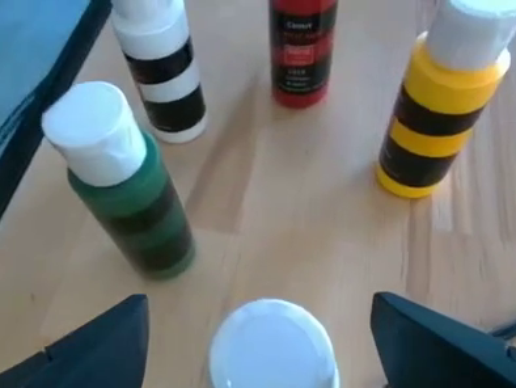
the yellow bottle seen at (460,60) depth from viewpoint: 0.144 m
width of the teal bottle seen at (119,177): 0.030 m
the white-capped paint bottle seen at (181,106) camera depth: 0.222 m
range to the teal bottle seen at (119,177): 0.140 m
